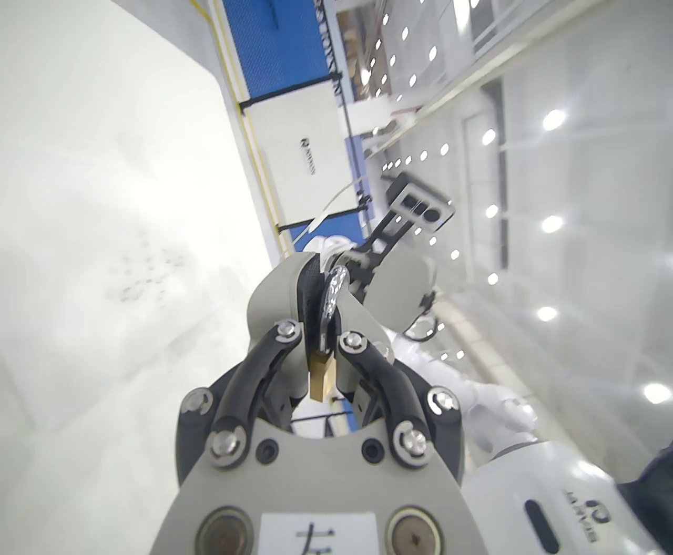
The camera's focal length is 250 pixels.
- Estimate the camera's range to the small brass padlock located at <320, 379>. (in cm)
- Around 11.2 cm.
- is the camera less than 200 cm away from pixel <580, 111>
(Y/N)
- N.
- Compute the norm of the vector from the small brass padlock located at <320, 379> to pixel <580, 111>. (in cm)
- Around 499.4 cm.
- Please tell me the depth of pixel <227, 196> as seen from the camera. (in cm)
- Around 51.2 cm.
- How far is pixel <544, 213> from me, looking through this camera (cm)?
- Around 388.3 cm.
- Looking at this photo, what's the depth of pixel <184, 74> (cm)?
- Around 40.9 cm.
